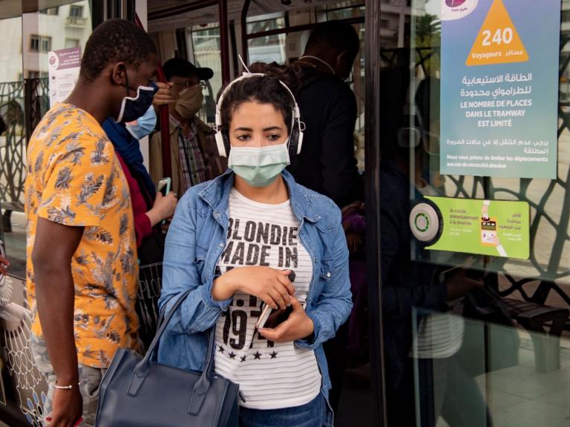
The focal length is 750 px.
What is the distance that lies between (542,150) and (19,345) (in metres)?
2.93

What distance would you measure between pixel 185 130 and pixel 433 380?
10.1ft

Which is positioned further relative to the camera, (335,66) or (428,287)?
(335,66)

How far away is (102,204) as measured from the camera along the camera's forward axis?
207 centimetres

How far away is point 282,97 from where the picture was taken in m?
2.10

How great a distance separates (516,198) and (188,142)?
131 inches

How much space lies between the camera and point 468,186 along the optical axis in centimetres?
219

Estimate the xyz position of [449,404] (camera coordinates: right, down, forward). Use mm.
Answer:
(527, 613, 2445)

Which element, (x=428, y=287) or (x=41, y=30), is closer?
(x=428, y=287)

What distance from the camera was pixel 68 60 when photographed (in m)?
3.60

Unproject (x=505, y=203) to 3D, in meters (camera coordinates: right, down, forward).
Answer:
(0.61, -0.03, 2.11)

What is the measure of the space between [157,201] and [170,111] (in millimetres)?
2614

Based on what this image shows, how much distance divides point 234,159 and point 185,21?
126 inches

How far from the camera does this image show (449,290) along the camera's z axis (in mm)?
2323

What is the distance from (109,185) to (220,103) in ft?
1.28

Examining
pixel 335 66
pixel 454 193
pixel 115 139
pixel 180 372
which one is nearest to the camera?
pixel 180 372

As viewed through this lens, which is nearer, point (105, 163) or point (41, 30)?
point (105, 163)

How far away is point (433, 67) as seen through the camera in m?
2.24

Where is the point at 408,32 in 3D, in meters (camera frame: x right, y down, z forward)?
(0.37, -0.55, 2.29)

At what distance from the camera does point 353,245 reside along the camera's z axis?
326cm

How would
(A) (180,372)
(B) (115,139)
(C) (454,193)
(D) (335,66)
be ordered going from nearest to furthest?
(A) (180,372), (C) (454,193), (B) (115,139), (D) (335,66)

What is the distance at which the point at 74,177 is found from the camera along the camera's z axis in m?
2.02

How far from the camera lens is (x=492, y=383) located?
2.32 meters
